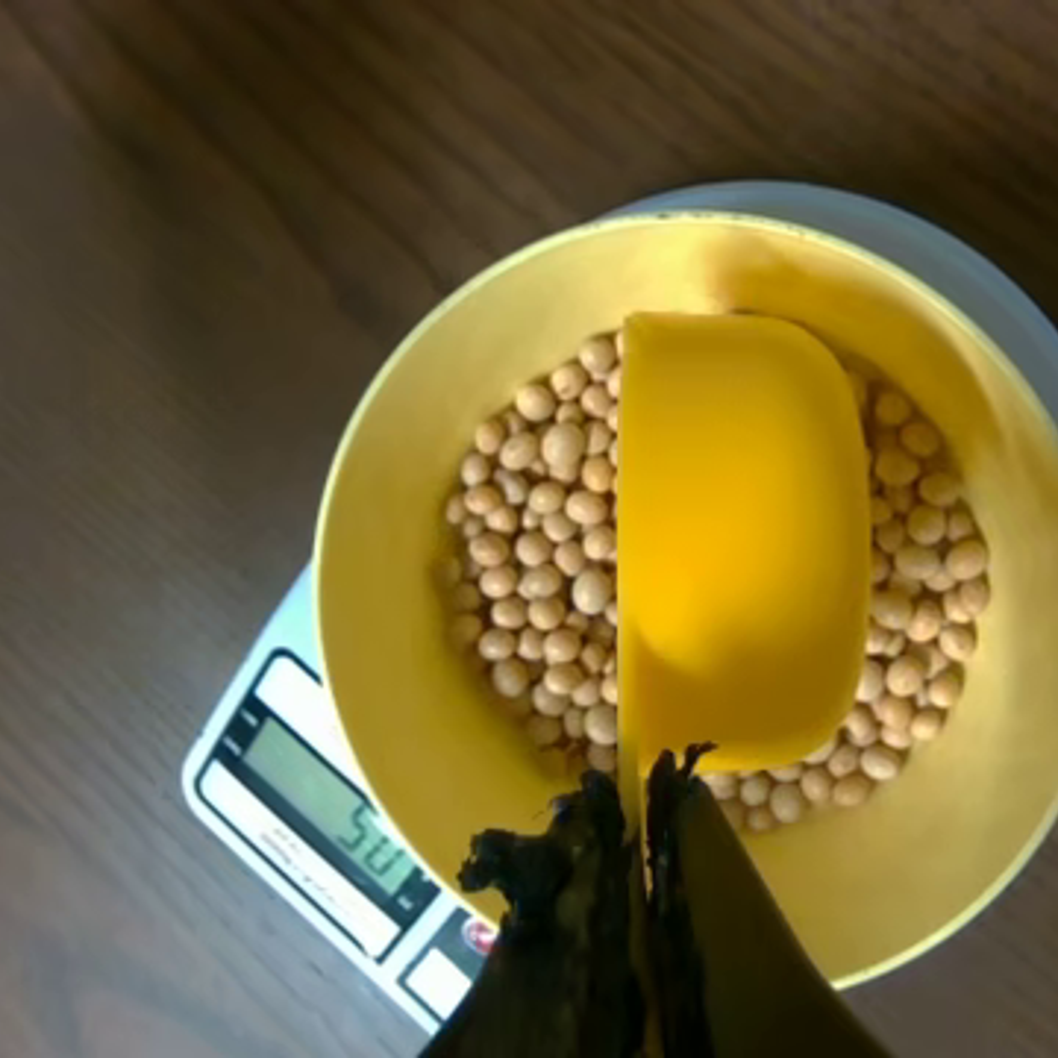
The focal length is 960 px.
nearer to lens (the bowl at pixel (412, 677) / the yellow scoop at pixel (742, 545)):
the yellow scoop
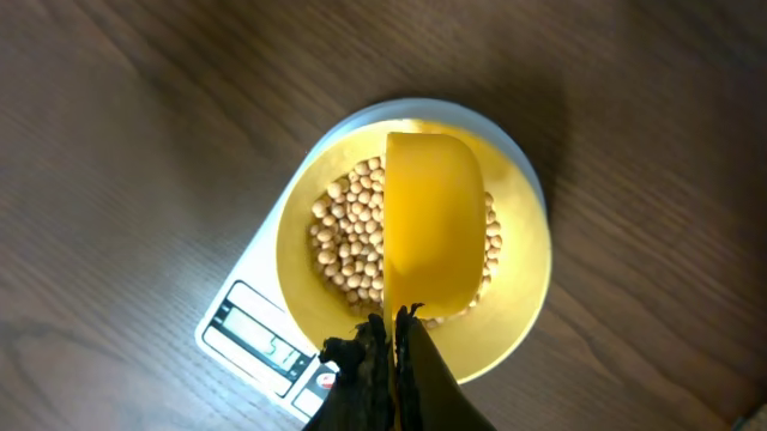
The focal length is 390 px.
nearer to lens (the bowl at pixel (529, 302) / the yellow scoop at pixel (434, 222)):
the yellow scoop
